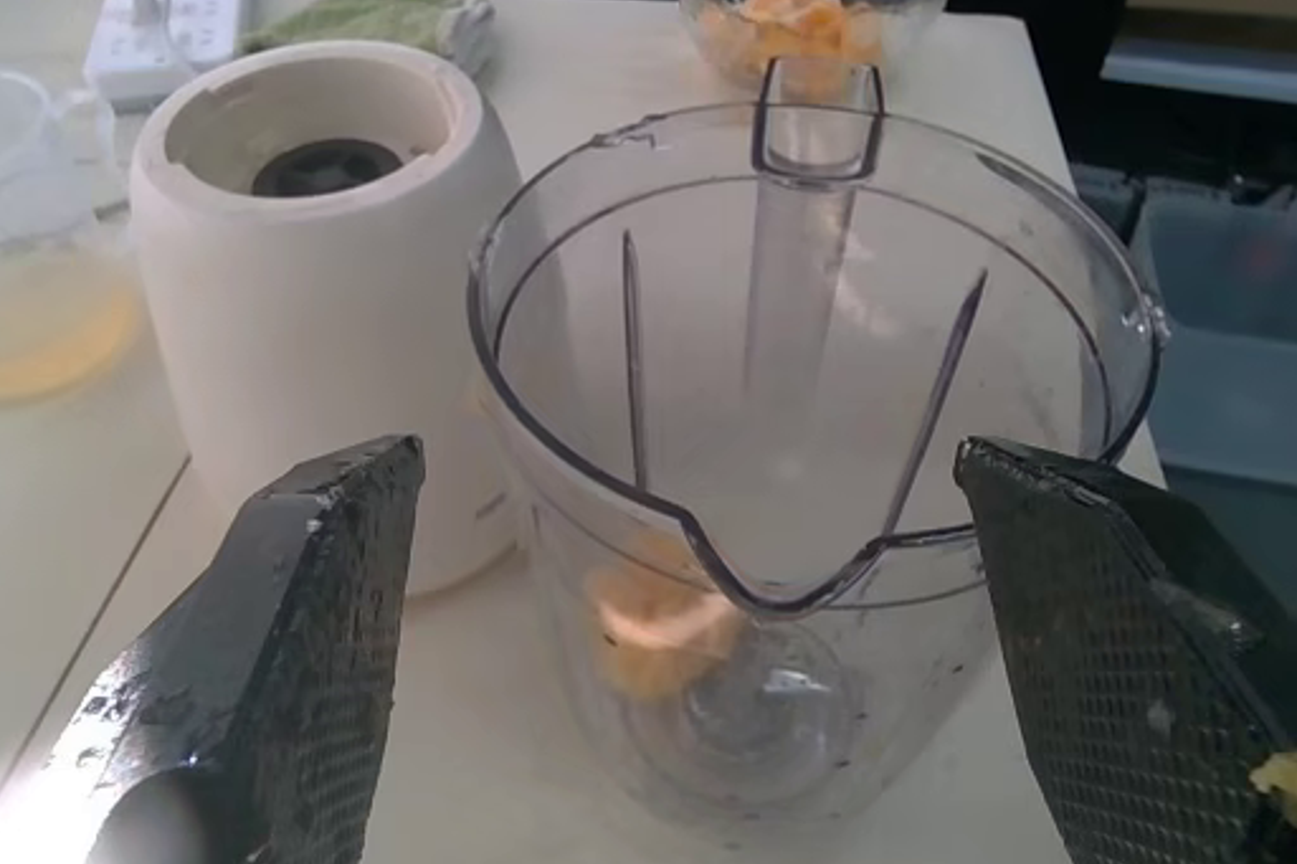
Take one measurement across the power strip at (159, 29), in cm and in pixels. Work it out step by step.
Real size ≈ 9.2 cm
Edge pixels: (94, 29), (244, 29)
Size in pixels = 244 - 94 = 150 px
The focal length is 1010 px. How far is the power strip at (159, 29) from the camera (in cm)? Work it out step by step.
Depth = focal length × real size / size in pixels = 1010 × 9.2 / 150 = 61.9 cm
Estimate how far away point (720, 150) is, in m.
0.24
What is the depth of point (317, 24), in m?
0.62
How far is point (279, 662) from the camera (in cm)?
6.2
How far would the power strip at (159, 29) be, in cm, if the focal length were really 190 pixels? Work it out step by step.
Depth = focal length × real size / size in pixels = 190 × 9.2 / 150 = 11.7 cm
